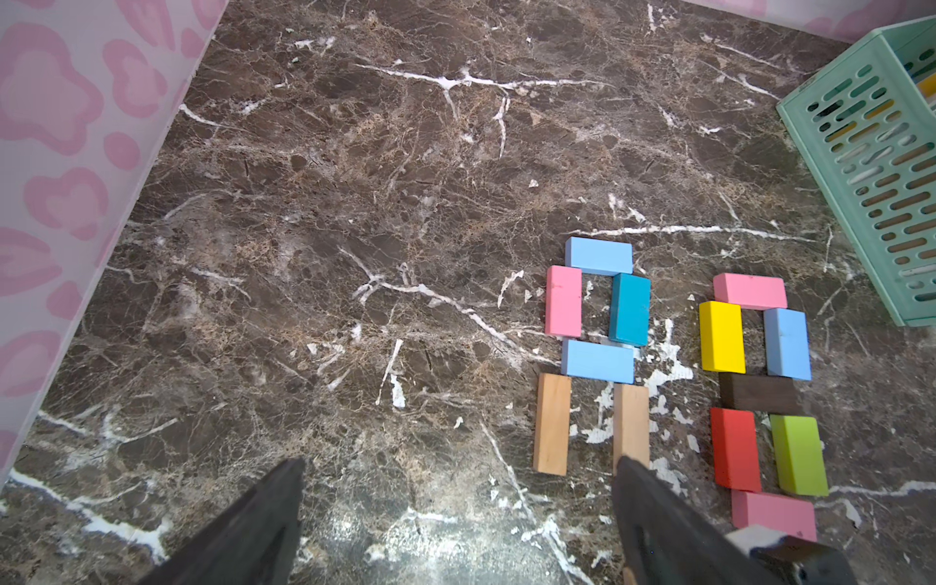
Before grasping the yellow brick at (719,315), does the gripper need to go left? No
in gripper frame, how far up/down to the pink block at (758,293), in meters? 0.056 down
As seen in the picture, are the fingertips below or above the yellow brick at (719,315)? Below
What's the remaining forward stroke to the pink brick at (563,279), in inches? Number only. 8.4
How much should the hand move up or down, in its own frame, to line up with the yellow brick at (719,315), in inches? 2.7 down
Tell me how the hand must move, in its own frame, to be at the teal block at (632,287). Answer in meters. 0.164 right, 0.047 down and 0.213 forward
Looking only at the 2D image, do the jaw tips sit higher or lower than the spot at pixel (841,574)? Higher
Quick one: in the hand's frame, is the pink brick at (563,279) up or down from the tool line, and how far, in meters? 0.040 down
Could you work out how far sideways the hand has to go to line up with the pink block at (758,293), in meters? 0.292 right
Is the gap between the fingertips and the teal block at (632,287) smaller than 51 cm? Yes
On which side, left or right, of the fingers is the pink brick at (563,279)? right
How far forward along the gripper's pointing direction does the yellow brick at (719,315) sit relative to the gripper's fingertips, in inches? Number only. 8.0
